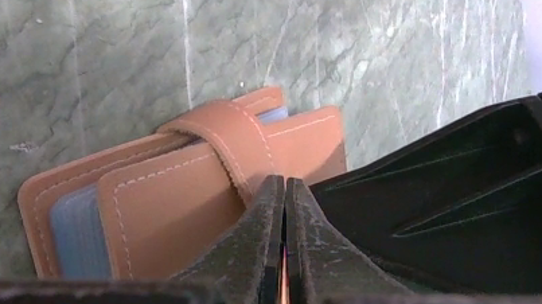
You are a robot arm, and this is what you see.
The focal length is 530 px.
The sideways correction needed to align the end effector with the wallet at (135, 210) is 37 millimetres left.
